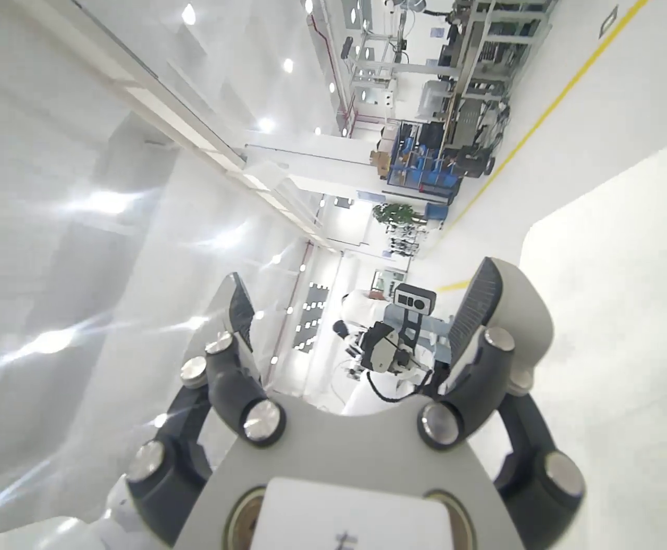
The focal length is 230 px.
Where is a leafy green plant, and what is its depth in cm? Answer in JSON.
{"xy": [394, 212], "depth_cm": 608.7}
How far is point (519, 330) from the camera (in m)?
0.078
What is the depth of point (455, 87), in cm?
346.0
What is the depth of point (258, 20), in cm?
444.8
